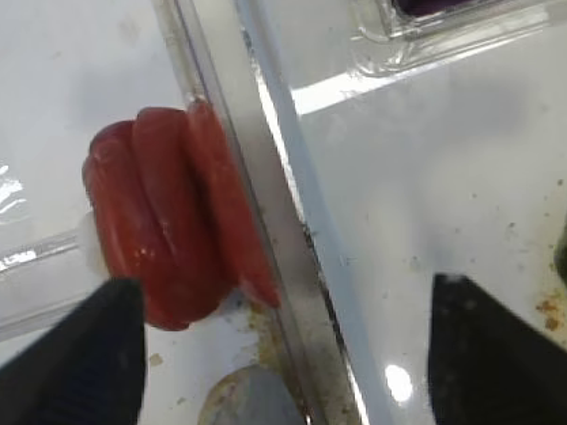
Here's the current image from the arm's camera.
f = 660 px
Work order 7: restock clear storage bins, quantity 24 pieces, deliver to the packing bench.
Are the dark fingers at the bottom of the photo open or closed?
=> The gripper is open, with a wide gap between its fingers.
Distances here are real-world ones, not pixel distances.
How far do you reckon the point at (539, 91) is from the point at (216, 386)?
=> Straight line: 0.172 meters.
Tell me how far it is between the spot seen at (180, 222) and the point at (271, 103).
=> 0.075 meters or so.
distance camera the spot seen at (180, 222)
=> I'd estimate 0.234 meters.
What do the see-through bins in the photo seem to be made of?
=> Clear plastic
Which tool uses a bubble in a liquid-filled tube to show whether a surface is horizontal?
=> A spirit level uses a bubble in a tube to show whether a surface is horizontal.
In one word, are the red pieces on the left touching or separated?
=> Touching
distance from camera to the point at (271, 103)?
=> Approximately 0.281 meters.
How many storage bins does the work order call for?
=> The work order calls for 24 pieces.
